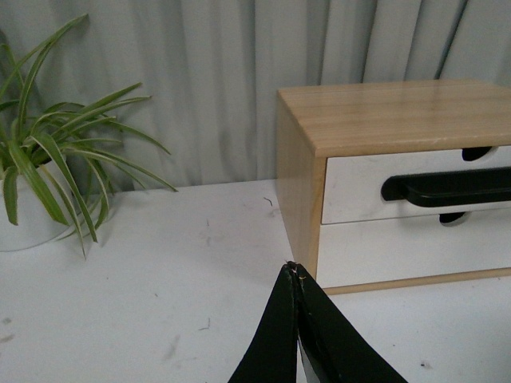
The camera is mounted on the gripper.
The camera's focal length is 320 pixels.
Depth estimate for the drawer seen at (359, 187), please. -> 12.9 inches
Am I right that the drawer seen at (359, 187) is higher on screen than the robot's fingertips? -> yes
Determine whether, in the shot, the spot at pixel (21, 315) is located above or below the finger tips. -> below
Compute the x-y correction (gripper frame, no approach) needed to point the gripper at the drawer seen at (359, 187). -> right: 3.9 inches, down: 3.4 inches
